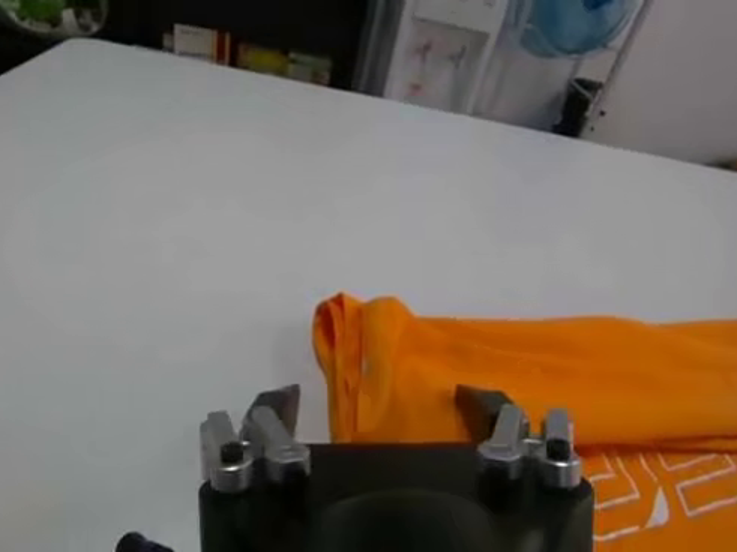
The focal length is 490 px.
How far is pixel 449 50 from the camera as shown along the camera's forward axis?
146.3 centimetres

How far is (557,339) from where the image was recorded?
0.294m

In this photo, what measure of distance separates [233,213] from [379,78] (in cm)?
136.5

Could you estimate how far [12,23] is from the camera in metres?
1.394

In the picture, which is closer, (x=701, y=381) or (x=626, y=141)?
(x=701, y=381)

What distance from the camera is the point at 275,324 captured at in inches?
10.43

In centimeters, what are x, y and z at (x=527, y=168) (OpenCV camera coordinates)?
(17.4, -11.7, 54.4)

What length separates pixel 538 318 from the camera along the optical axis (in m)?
0.324

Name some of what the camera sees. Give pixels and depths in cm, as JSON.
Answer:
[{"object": "cloth", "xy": [577, 390], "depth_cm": 27.4}]

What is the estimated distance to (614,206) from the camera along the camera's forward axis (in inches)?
20.15

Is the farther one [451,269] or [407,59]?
[407,59]

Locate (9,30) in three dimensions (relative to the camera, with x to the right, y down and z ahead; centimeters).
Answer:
(-106.8, -72.9, 143.0)

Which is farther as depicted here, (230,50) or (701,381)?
(230,50)

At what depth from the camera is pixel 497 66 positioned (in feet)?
6.040

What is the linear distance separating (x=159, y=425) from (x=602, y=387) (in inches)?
9.12

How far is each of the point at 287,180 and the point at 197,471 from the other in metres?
0.260

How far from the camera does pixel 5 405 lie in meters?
0.193

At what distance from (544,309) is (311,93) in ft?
1.292
